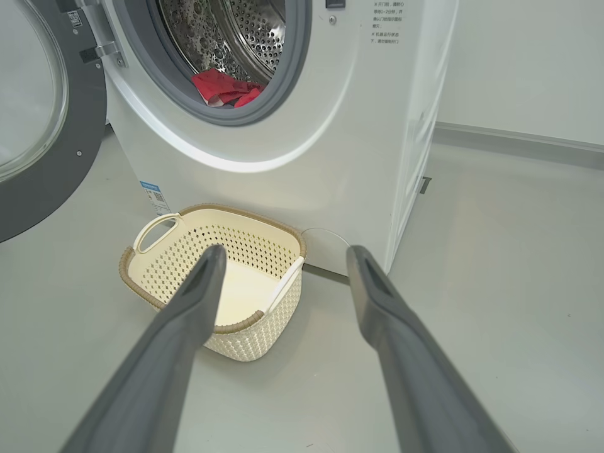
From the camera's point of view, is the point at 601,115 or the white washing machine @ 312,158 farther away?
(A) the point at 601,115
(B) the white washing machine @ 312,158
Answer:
(A) the point at 601,115
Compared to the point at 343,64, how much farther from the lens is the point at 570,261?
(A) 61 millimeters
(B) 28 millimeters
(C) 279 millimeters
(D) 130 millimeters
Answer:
(C) 279 millimeters
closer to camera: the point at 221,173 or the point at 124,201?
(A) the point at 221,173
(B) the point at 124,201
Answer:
(A) the point at 221,173
